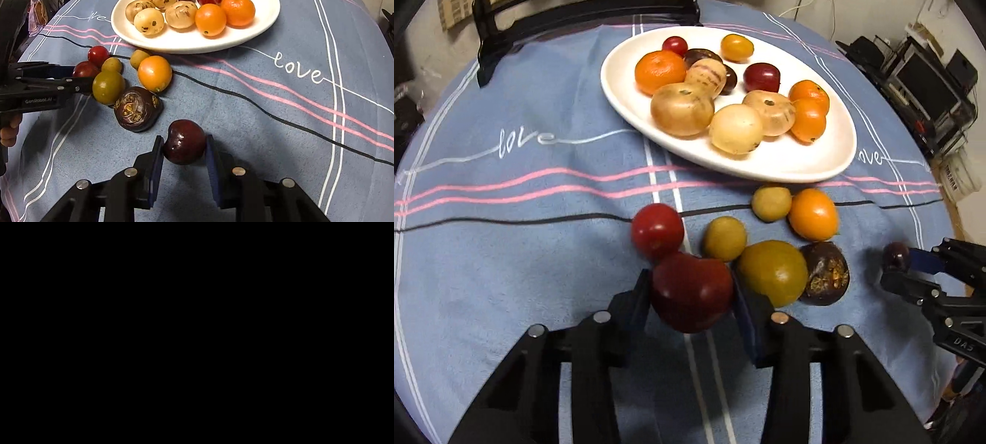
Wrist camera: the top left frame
Edge to edge, the dark mangosteen @ x=137, y=109 spans 43mm.
The camera sees the dark mangosteen @ x=137, y=109 at a depth of 150mm.
The estimated distance from the dark red cherry-like fruit @ x=185, y=142 to the dark mangosteen @ x=137, y=109 is 64mm.
